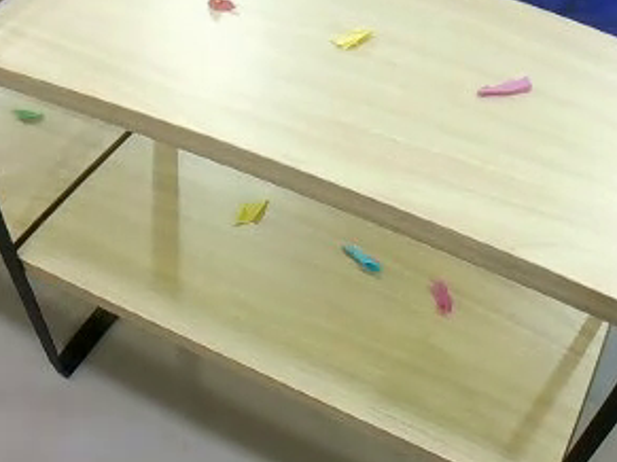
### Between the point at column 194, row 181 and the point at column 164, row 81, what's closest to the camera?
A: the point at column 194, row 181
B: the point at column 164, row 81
B: the point at column 164, row 81

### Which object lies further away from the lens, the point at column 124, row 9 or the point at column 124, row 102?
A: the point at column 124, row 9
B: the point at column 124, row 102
A: the point at column 124, row 9

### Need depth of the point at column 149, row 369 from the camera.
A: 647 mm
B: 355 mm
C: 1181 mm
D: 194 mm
A: 647 mm

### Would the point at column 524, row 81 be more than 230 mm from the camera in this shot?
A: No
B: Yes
B: Yes

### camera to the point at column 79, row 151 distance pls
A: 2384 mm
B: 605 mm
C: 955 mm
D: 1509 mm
B: 605 mm

